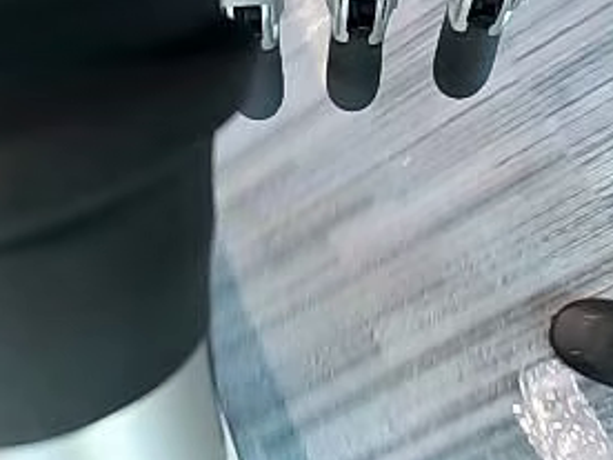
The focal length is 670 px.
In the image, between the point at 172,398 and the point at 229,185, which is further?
the point at 229,185

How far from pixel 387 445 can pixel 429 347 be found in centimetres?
9.0

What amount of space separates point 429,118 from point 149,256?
1.803 ft

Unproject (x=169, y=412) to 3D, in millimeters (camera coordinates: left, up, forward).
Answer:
(15, -19, 75)

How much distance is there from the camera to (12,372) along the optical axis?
0.064 m

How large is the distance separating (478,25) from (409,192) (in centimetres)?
44.1

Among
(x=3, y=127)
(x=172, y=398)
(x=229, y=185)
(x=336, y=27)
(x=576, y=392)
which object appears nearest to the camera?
(x=3, y=127)

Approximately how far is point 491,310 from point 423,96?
0.194 meters

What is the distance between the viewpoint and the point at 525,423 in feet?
1.808

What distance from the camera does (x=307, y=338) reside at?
62.6 centimetres

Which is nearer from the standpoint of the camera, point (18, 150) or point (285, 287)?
point (18, 150)

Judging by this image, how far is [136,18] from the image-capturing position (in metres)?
0.055

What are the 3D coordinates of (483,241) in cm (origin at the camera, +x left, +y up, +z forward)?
(-14.9, -0.9, 56.8)

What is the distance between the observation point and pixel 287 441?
2.057 ft

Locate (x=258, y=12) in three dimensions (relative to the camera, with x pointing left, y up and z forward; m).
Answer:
(0.010, 0.044, 0.133)

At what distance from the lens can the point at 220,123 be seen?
0.220ft

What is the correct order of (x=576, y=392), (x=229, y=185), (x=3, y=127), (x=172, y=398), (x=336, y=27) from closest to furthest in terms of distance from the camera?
(x=3, y=127) < (x=172, y=398) < (x=336, y=27) < (x=576, y=392) < (x=229, y=185)

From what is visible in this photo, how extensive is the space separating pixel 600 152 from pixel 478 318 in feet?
0.550

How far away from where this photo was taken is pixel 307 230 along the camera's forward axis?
634 mm

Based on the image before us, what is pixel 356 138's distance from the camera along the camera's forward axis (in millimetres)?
620

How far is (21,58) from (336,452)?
59.6 centimetres

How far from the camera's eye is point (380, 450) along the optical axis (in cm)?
59.4

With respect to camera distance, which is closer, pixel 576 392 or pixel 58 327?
pixel 58 327
